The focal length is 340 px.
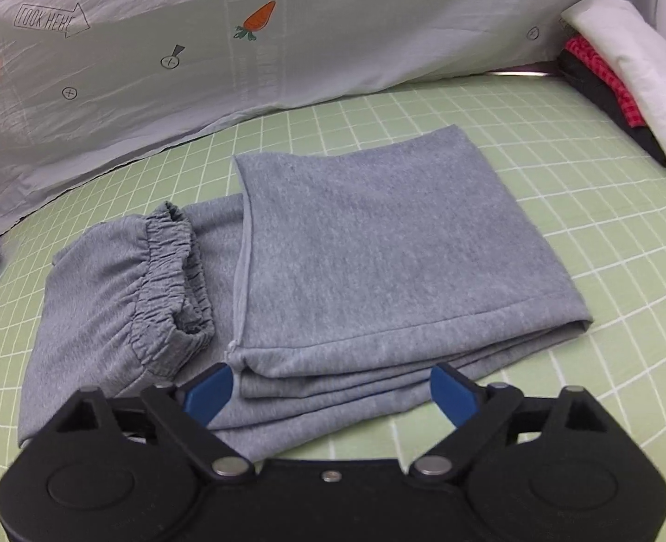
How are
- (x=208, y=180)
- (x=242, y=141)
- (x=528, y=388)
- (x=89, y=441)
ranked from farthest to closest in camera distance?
1. (x=242, y=141)
2. (x=208, y=180)
3. (x=528, y=388)
4. (x=89, y=441)

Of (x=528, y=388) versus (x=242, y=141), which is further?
(x=242, y=141)

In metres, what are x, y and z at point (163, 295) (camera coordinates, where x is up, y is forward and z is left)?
(-0.017, 0.230, 0.123)

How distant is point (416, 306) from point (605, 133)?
407 millimetres

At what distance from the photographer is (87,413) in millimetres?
70

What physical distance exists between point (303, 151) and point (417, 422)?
0.315 metres

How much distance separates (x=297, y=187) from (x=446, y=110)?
0.249 metres

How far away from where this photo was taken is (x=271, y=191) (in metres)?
0.289

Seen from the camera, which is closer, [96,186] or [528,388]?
[528,388]

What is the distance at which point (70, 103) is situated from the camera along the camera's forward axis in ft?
1.300

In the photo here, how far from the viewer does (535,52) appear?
1.399 ft

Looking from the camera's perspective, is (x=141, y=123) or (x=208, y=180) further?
(x=141, y=123)

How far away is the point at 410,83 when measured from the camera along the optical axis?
0.469 meters

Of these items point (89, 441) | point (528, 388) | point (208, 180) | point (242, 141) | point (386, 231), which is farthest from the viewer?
point (242, 141)

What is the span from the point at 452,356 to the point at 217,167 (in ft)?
1.144

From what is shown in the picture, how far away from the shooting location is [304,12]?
36.5 cm

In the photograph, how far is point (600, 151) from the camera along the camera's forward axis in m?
0.315

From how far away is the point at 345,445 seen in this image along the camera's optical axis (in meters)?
0.179

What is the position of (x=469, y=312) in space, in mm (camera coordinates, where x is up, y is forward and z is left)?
(-25, 201, -84)

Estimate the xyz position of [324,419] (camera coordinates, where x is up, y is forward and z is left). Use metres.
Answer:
(-0.084, 0.183, 0.005)

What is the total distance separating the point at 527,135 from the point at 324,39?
0.298 meters

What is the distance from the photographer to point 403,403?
0.608ft

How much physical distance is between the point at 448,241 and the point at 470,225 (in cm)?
2.5
